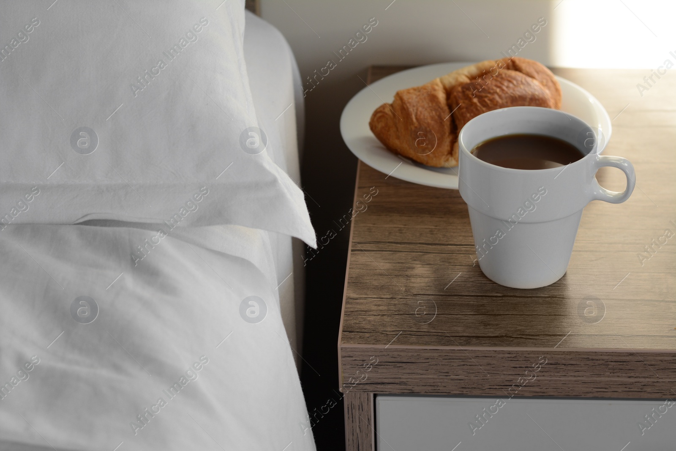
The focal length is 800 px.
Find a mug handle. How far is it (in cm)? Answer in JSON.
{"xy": [608, 192], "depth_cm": 46.7}
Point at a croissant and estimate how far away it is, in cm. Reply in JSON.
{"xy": [458, 105], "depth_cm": 56.0}
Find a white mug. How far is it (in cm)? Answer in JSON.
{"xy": [530, 197], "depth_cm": 44.3}
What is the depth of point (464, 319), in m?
0.480
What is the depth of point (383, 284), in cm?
50.4
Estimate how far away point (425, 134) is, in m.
0.561
